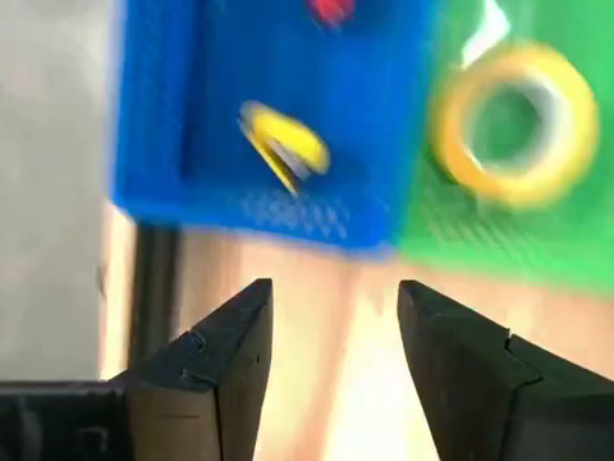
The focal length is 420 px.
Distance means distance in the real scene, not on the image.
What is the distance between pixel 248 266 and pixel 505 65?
0.153m

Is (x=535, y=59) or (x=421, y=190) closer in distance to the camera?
(x=535, y=59)

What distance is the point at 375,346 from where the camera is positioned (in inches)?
8.77

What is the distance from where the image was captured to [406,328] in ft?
0.326

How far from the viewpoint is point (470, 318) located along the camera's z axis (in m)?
0.081

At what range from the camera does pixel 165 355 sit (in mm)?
68

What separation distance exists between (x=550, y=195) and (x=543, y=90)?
0.165 feet

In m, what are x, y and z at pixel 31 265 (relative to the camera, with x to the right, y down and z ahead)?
(-0.666, 0.085, 0.988)

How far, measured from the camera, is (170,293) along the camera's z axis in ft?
0.761

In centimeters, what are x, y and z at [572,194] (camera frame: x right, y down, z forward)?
(12.3, -1.7, 19.1)

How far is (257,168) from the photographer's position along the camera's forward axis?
211 millimetres

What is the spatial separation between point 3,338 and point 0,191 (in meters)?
0.381

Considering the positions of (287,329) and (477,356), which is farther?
(287,329)

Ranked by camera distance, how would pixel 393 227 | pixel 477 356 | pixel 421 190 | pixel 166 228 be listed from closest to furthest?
pixel 477 356, pixel 393 227, pixel 421 190, pixel 166 228

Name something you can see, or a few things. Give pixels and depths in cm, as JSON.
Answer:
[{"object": "small yellow stapler", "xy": [283, 142], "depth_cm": 19.1}, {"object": "yellow tape roll", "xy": [516, 122], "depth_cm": 18.2}]

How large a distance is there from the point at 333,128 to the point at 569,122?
10.0 cm

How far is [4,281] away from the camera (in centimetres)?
100.5

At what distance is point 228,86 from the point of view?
207 mm
